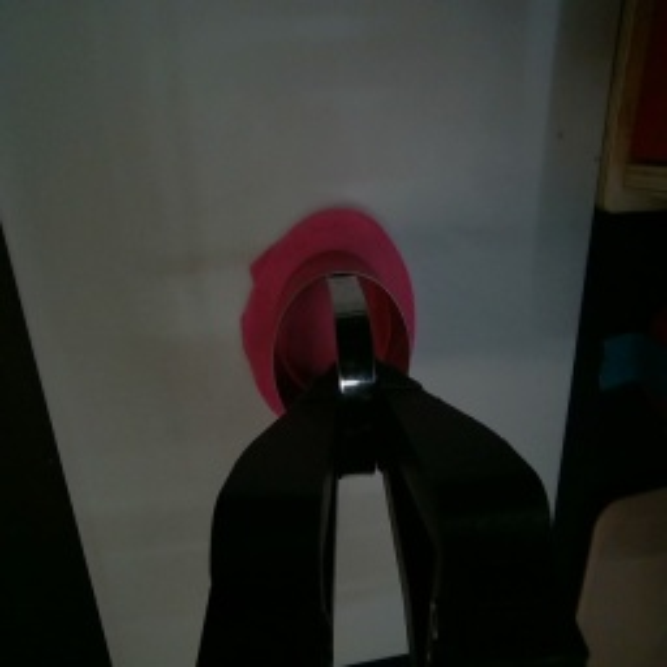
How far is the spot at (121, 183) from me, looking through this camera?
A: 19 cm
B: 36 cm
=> A
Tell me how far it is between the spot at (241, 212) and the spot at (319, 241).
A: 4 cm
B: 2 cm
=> A
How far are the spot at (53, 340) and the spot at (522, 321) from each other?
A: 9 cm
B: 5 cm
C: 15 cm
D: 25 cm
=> D
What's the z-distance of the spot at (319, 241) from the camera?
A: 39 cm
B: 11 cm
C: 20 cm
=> C
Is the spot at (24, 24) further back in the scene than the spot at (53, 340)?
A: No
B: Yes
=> A
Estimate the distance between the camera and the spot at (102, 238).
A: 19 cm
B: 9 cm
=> A
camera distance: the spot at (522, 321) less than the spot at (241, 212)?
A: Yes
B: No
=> B
